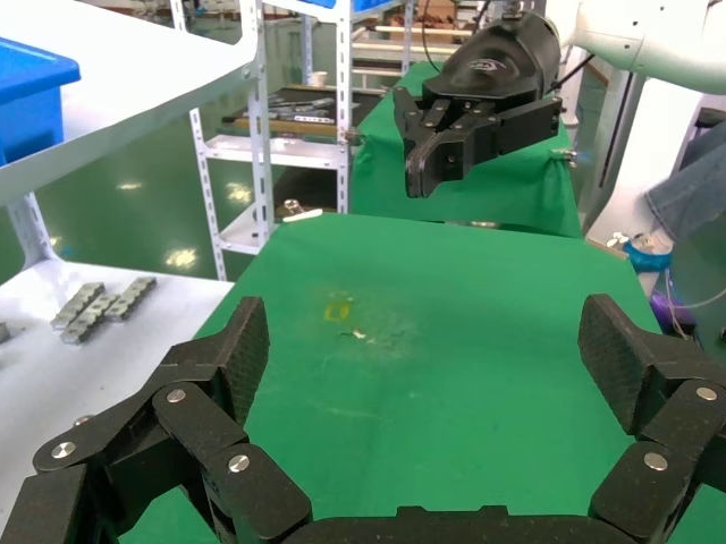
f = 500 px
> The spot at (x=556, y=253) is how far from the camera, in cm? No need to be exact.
74 cm
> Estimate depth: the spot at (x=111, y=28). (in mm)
599 mm
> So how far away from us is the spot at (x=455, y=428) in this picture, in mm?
460 mm
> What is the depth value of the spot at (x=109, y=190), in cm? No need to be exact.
251 cm
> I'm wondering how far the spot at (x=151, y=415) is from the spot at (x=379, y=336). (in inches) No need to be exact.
18 in
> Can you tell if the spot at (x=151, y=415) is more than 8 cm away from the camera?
yep
